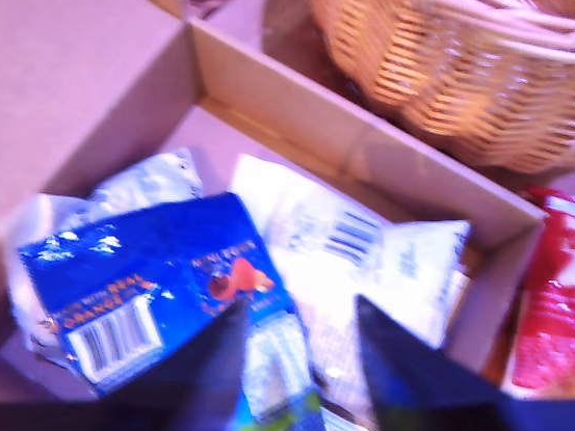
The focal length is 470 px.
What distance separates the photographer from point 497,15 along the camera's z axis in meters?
0.184

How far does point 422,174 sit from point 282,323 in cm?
10.2

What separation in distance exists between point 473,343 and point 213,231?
0.132 meters

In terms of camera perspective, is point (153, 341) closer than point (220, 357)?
No

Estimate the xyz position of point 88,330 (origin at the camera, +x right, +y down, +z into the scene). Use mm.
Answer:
(-84, 49, 199)

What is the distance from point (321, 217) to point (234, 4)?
17.4cm

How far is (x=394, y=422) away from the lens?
97mm

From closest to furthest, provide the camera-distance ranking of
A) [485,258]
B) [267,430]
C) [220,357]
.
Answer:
[220,357] → [267,430] → [485,258]

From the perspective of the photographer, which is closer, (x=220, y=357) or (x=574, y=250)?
(x=220, y=357)

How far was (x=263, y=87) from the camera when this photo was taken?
0.830ft

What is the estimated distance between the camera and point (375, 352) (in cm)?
10.6

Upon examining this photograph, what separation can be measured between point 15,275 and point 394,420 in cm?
18.6

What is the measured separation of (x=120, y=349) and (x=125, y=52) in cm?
14.2

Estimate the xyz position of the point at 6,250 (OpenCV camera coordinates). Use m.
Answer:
(-0.124, 0.016, 0.209)

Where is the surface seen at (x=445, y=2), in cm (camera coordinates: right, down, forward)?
(6.3, -8.5, 18.7)

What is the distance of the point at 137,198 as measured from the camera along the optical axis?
0.789 feet

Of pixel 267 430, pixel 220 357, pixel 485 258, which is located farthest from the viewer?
pixel 485 258

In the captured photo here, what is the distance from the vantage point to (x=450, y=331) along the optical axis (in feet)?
0.818

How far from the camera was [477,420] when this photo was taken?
64 millimetres

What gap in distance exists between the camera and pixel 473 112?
22.8cm

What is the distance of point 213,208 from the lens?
237 mm

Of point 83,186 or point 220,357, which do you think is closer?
point 220,357
